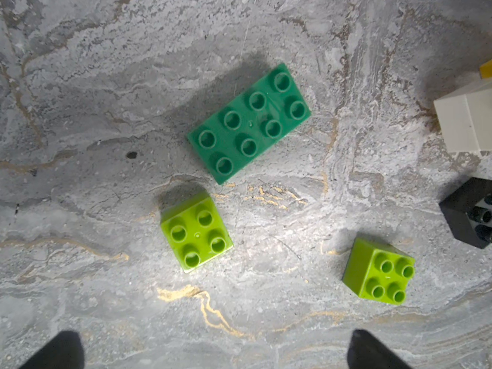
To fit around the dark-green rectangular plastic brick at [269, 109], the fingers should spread 30 mm.
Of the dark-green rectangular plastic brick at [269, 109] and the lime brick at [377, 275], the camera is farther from the lime brick.
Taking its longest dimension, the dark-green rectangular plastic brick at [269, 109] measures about 60 mm.
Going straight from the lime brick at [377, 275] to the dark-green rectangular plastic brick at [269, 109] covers 118 mm.
